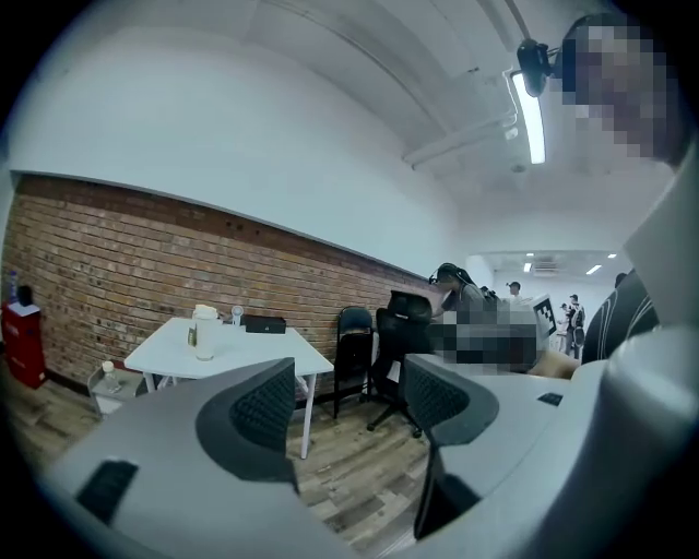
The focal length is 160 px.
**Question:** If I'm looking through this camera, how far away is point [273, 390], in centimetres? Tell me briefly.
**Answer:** About 6 centimetres from the camera.

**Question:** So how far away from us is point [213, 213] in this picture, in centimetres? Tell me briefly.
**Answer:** It's roughly 80 centimetres from the lens.

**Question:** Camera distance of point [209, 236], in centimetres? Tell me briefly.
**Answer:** Roughly 79 centimetres.

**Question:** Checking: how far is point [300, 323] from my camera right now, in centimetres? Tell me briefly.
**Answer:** 118 centimetres or so.

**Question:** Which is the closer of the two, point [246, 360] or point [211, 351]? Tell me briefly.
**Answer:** Closer: point [211, 351]

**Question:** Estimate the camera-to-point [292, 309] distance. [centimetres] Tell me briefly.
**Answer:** 114 centimetres, roughly.

